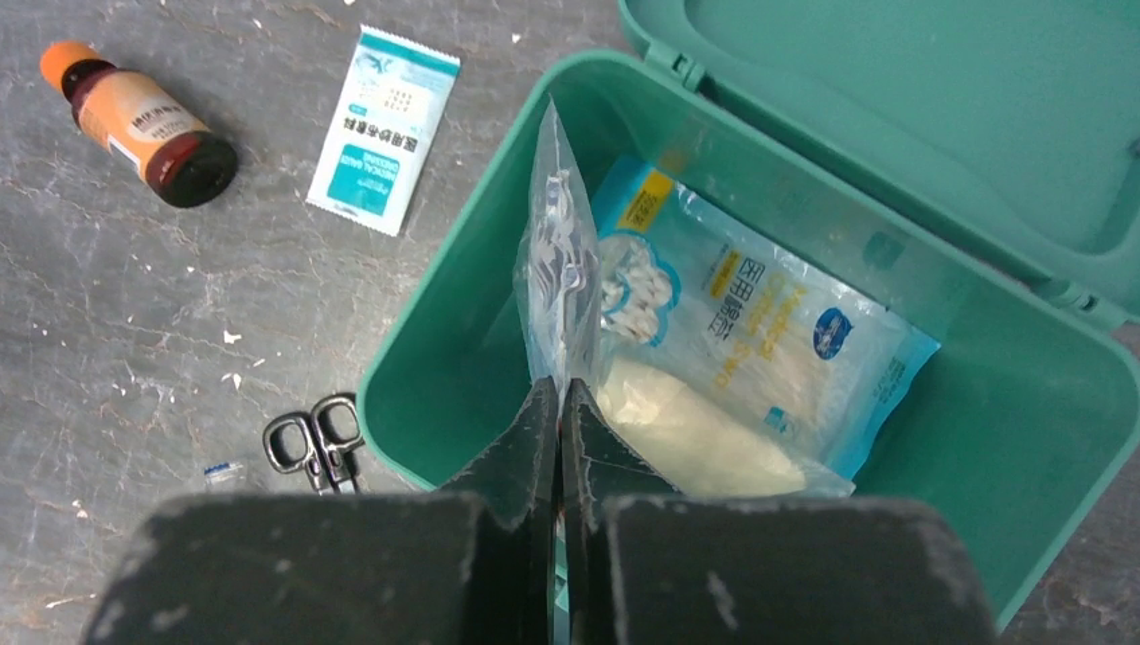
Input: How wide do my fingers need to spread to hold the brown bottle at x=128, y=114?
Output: Approximately 4.1 cm.
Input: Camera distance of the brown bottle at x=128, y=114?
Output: Somewhere near 28.9 cm.
